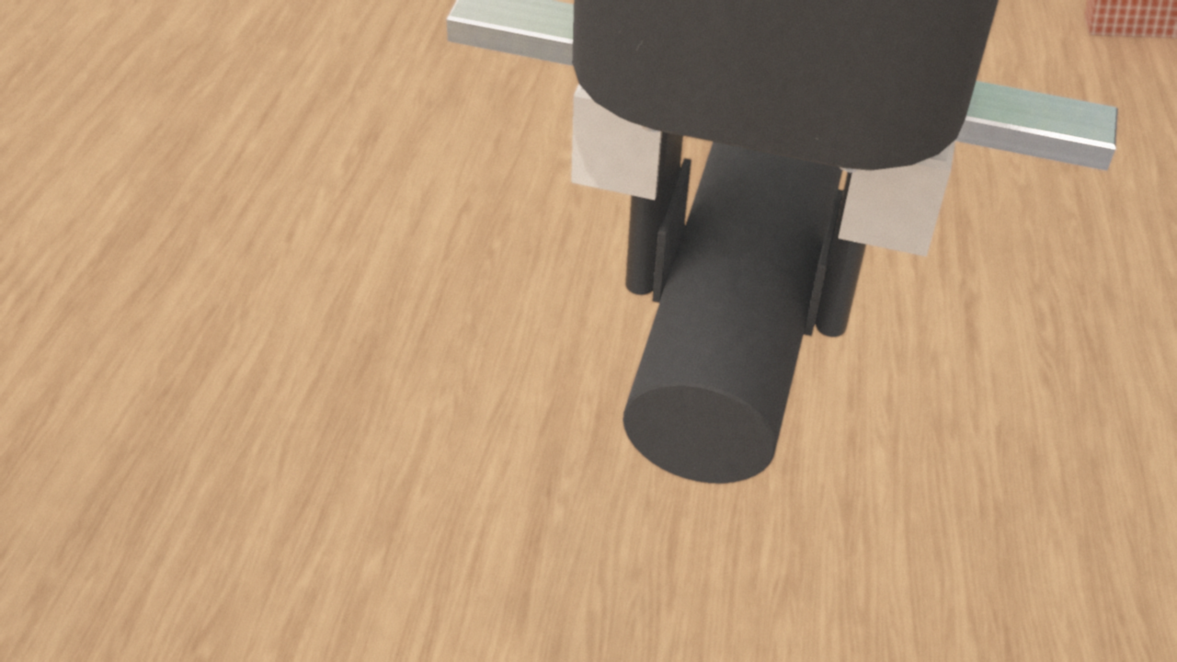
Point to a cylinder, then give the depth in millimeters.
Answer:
(732, 317), 285 millimeters

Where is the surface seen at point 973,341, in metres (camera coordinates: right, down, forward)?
(0.527, 0.014, 2.065)

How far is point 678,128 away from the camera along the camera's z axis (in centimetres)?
24.9

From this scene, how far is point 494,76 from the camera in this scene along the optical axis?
2743 mm

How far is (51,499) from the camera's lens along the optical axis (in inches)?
73.87

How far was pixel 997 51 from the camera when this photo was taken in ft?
9.030

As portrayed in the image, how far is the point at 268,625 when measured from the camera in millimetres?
1696

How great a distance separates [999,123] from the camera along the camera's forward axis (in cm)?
25.9

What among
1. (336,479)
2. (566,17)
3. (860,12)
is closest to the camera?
(860,12)

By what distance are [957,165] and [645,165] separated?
2249 millimetres

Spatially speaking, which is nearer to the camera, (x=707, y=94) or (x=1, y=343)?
(x=707, y=94)

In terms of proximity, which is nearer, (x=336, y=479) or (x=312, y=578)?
(x=312, y=578)

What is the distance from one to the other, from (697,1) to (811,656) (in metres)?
1.476

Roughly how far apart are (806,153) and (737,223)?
58 millimetres

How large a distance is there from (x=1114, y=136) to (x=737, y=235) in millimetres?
75

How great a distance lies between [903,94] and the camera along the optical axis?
23.3 centimetres

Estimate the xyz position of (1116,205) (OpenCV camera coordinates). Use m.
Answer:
(0.814, -0.193, 2.325)

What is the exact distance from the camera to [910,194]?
0.267 meters
